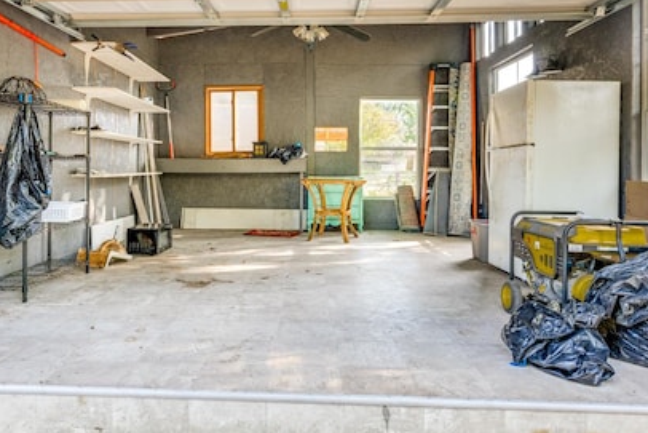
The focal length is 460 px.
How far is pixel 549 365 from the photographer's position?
7.32 feet

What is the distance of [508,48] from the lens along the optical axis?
20.0ft

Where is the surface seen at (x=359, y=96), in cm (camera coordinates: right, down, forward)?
(59, -200, 753)

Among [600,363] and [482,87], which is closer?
[600,363]

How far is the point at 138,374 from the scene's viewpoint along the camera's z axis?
2213 millimetres

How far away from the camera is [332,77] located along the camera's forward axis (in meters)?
7.50

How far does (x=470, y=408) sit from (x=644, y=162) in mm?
2943

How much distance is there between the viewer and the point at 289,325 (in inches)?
116

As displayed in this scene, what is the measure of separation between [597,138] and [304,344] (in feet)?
10.3

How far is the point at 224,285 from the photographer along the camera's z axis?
3.94 meters

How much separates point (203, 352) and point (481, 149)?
572 centimetres

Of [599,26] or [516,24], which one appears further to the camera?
[516,24]

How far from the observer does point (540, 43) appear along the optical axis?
207 inches

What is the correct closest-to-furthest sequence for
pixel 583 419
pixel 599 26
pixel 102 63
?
1. pixel 583 419
2. pixel 599 26
3. pixel 102 63

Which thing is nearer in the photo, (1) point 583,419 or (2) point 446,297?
(1) point 583,419

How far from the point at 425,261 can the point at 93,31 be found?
4694 millimetres

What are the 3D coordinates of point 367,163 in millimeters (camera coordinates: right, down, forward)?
(722, -898, 7639)

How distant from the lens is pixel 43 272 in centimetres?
422

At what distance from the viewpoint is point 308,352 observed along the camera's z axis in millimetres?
2516

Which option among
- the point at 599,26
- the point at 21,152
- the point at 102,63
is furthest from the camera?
the point at 102,63

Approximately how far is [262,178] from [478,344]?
5.50m

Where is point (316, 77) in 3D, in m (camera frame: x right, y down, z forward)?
(-0.12, -2.32, 7.49)

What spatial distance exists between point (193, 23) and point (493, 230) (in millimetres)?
3508
